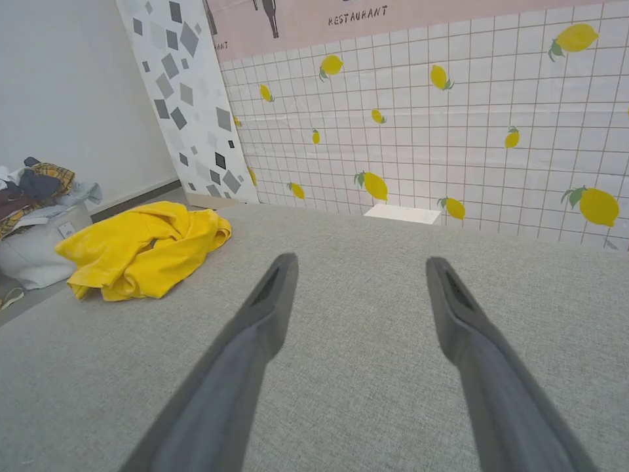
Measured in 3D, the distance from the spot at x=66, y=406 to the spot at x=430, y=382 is 28 centimeters.
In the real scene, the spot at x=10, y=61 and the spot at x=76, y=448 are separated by 183 centimeters, point to point.
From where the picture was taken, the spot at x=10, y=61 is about 140 centimeters away.
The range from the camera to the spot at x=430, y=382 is 20 centimeters.
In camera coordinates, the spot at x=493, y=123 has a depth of 71 centimeters.
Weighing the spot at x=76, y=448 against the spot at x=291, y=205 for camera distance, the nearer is the spot at x=76, y=448.
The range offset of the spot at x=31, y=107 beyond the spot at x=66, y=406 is 122 centimeters.
